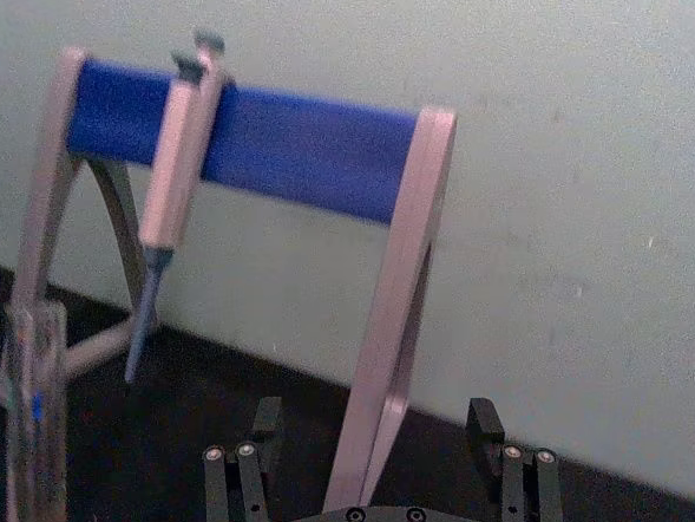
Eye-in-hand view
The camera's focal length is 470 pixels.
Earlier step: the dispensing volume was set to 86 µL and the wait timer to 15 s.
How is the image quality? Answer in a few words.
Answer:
Grainy, dim and slightly blurry
What distance is there between the spot seen at (38, 430) and the spot at (43, 186)?
Answer:
I get 9.5 inches.
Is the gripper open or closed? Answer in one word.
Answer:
Open
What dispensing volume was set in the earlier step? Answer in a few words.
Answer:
86 µL
I'd like the distance from the camera to the spot seen at (38, 430).
Answer:
6.6 inches.
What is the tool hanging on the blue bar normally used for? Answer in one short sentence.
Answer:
It is used to measure and transfer small volumes of liquid.
So how far away from us is the spot at (347, 178) in this picture?
Answer:
About 11.2 inches.
